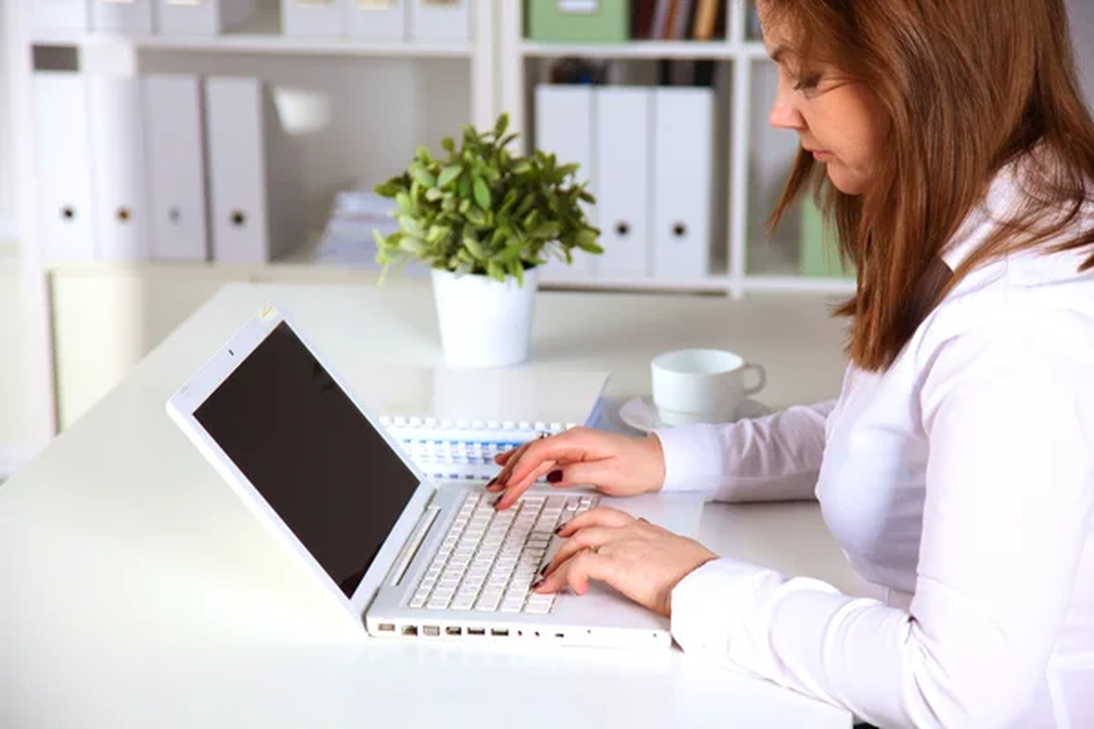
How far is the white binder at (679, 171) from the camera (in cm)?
285.7
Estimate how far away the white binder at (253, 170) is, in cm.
298.4
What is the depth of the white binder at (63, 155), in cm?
299.6
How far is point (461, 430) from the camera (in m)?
1.61
